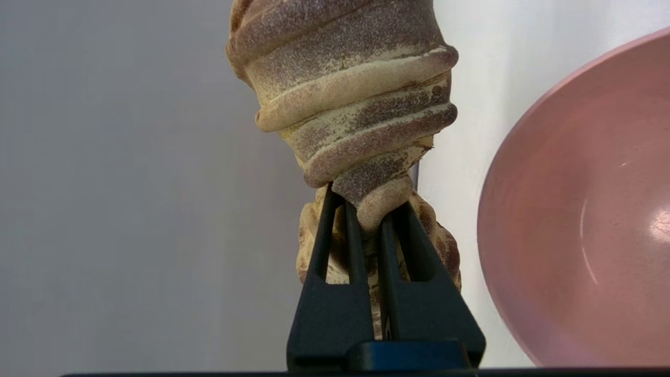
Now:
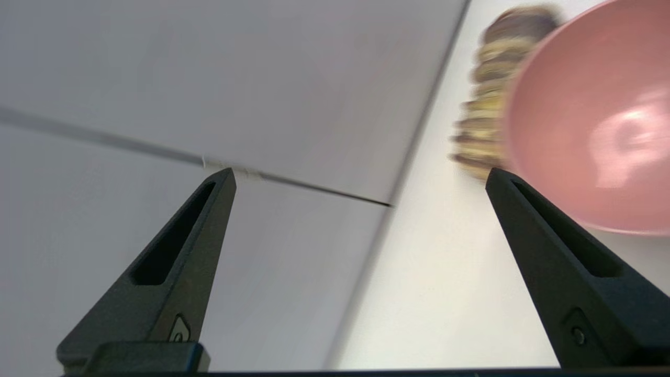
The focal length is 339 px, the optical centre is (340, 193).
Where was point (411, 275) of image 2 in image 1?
out of view
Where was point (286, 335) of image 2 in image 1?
out of view
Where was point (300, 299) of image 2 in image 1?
out of view
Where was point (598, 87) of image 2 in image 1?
[656, 143]
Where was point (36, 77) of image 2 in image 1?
out of view
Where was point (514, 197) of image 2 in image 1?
on the gripper
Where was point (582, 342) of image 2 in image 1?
on the gripper
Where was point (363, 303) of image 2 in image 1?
out of view
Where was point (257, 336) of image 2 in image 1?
out of view
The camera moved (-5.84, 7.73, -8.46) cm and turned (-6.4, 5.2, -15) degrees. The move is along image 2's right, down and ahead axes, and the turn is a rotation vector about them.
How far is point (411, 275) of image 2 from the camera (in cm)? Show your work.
Same point in image 1: out of view, so can't triangulate
Depth ≈ 35.9 cm
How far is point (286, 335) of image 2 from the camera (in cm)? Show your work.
Same point in image 1: out of view, so can't triangulate
Depth ≈ 33.5 cm
